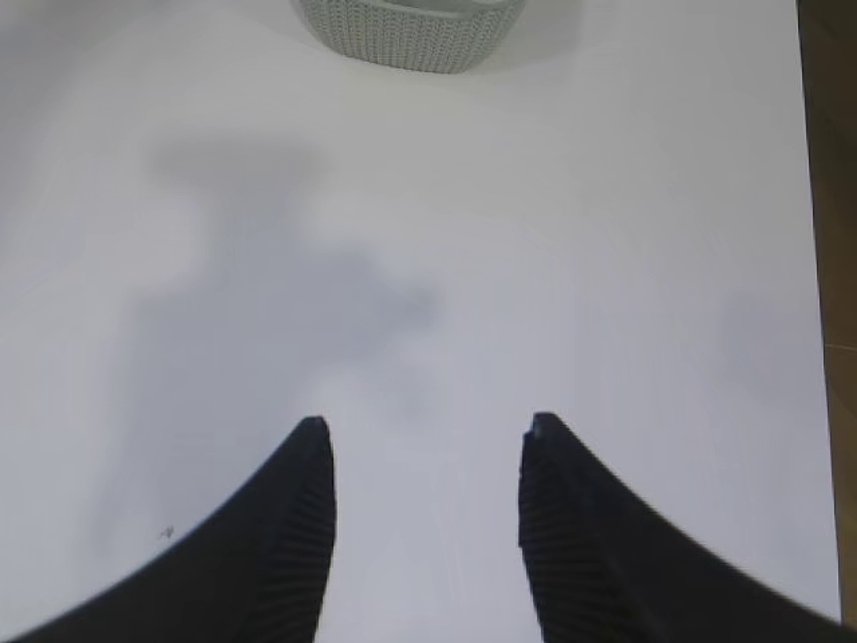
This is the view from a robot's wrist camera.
Measure the sideways offset of the basket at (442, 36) from the jaws. Measure in m.
Right 0.017 meters.
Measured only along the gripper's pointing direction, how far away from the fingertips is the basket?
(a) 0.497 meters
(b) 0.767 meters
(c) 0.323 meters
c
In the image, to point at the basket, up or down for the end effector?
(a) up
(b) down
a
